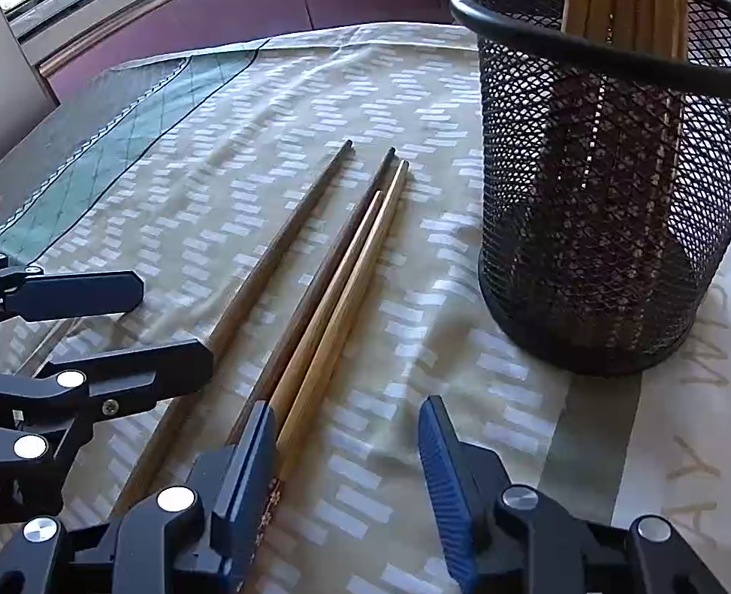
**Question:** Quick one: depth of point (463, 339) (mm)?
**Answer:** 144 mm

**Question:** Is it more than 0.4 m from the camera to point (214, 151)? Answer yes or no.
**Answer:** no

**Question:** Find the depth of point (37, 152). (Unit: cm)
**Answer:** 34.0 cm

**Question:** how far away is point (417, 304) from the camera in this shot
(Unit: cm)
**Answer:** 15.5 cm

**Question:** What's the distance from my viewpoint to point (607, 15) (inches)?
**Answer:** 3.9 in

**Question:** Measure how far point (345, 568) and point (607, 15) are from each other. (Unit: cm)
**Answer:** 16.7 cm

